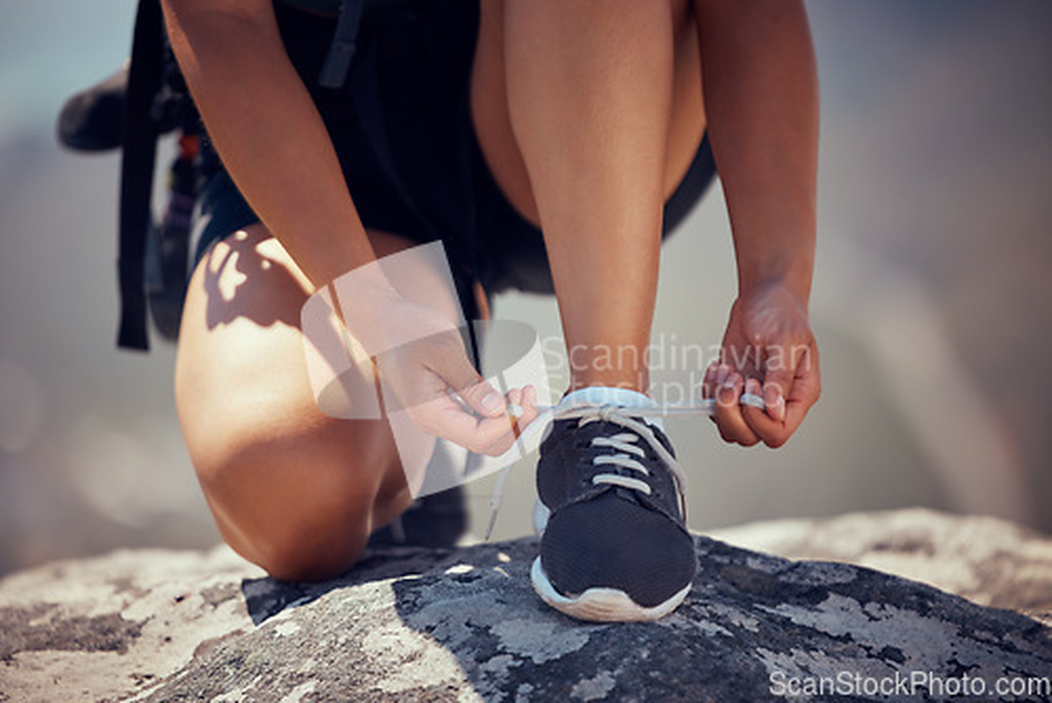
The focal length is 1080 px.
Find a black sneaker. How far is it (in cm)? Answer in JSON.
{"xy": [611, 518], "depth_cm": 67.2}
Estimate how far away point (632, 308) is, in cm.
74.5
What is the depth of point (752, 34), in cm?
85.5
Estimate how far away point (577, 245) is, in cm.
74.9
